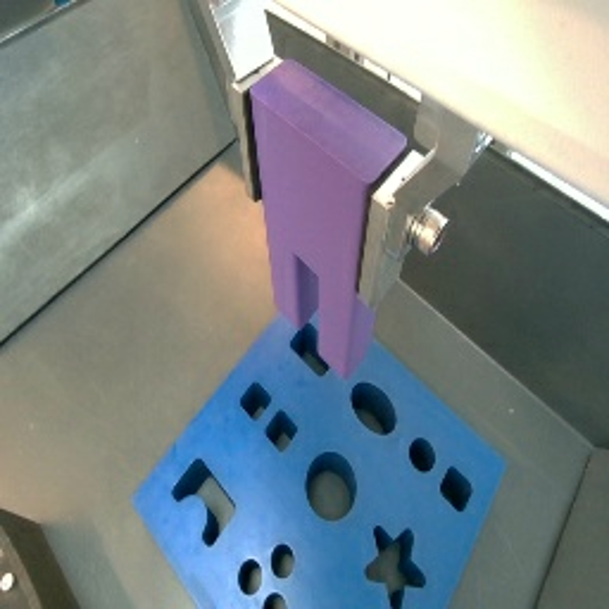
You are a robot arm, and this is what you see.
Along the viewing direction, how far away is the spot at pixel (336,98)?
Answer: Approximately 0.119 m.
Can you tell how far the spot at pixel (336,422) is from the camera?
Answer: Approximately 0.337 m.
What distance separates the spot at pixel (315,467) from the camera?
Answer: Approximately 0.339 m.
